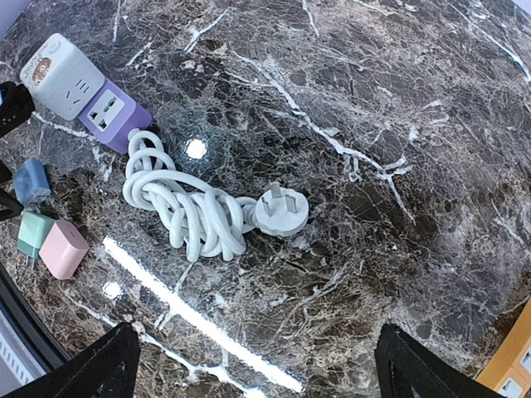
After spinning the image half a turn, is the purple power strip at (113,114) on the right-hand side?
yes
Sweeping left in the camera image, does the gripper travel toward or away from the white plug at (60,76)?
toward
